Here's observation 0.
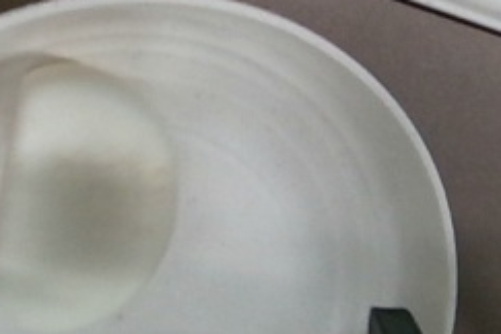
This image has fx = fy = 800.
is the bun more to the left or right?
Left.
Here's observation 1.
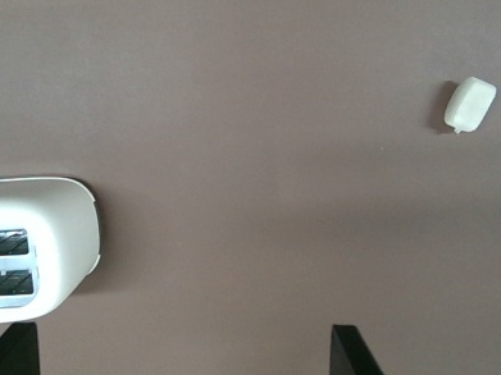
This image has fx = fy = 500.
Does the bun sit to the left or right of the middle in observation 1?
Right.
